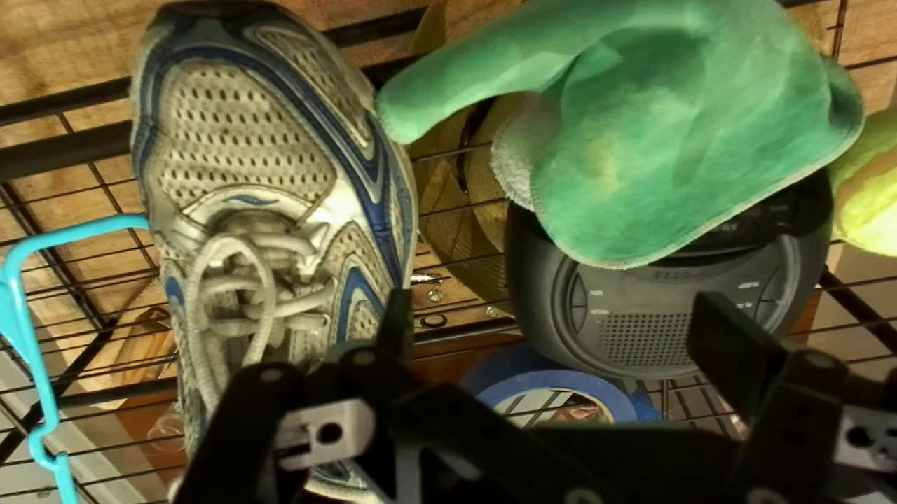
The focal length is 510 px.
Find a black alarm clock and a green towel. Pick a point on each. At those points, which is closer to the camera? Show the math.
Black alarm clock: at (603, 317), depth ≈ 23.4 cm
Green towel: at (689, 110), depth ≈ 18.3 cm
Comparison: 18.3 < 23.4
Answer: green towel
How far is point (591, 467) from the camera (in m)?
0.08
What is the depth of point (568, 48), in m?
0.18
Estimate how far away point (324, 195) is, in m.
0.19
